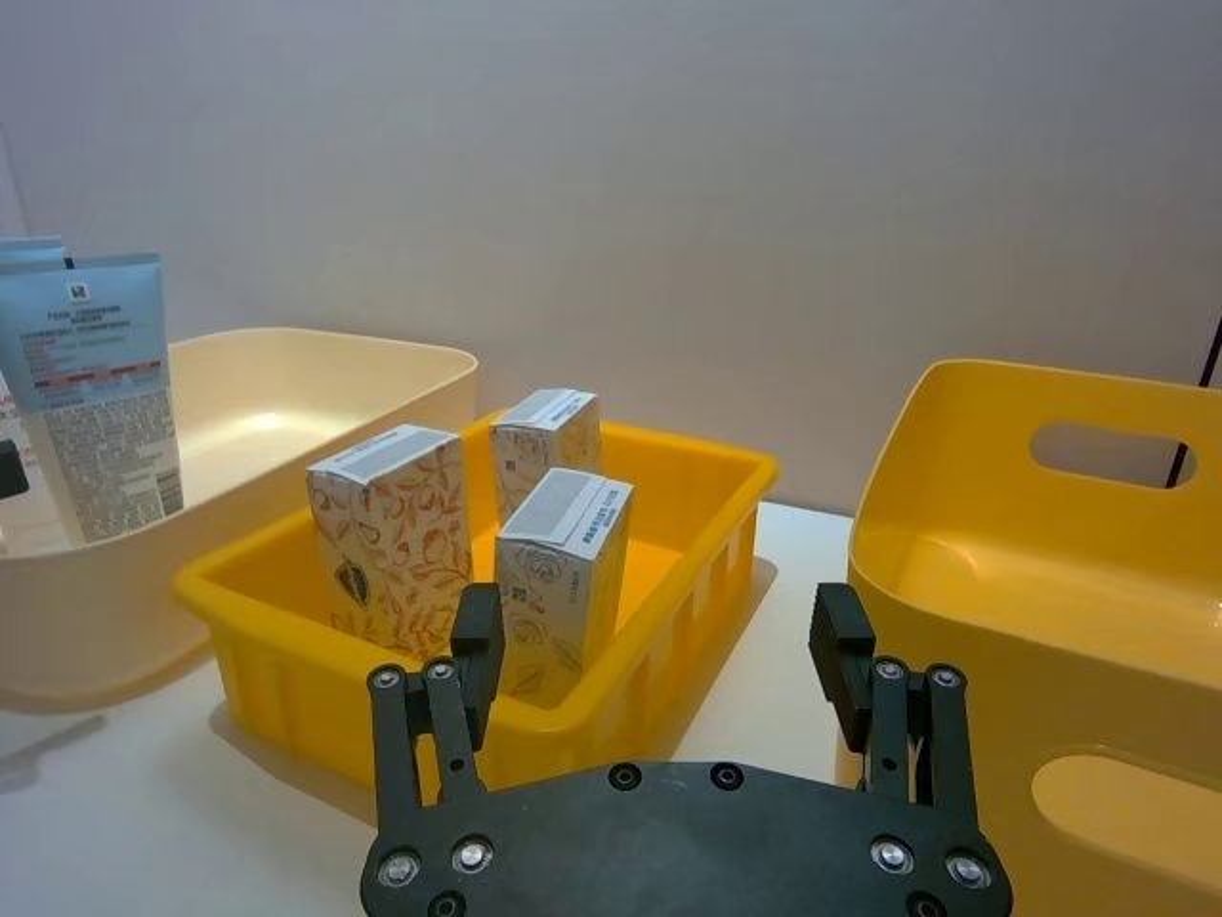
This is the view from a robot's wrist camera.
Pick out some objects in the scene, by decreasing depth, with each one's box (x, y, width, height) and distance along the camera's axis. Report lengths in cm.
cream plastic bin: [0, 329, 477, 378], 63.3 cm
yellow bin with handles: [850, 361, 372, 556], 40.9 cm
light blue tube: [0, 235, 67, 31], 39.9 cm
small patterned box: [491, 388, 110, 135], 35.1 cm
light blue tube: [0, 254, 181, 289], 34.3 cm
small patterned box: [307, 426, 165, 233], 30.8 cm
yellow plastic basket: [176, 418, 603, 369], 27.0 cm
small patterned box: [496, 468, 136, 239], 24.8 cm

